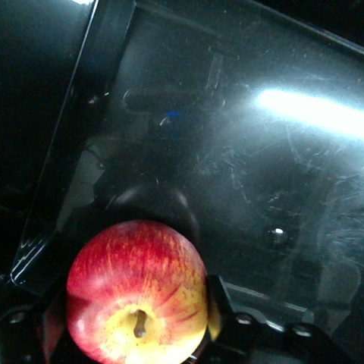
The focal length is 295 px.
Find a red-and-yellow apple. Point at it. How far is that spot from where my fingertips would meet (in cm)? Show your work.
Where the fingertips would meet: at (138, 296), depth ~ 16.4 cm
Red-and-yellow apple: at (137, 300), depth ~ 12.8 cm
Ahead = object depth - fingertip depth = 12.8 - 16.4 = -3.6 cm
Right of the fingertips ~ 0.2 cm
Down from the fingertips ~ -1.2 cm
Distance = sqrt(ahead**2 + right**2 + down**2) = sqrt((-3.6)**2 + 0.2**2 + (-1.2)**2) = 3.8 cm
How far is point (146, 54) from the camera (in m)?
0.155
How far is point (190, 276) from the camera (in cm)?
13.7
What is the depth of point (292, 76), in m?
0.151
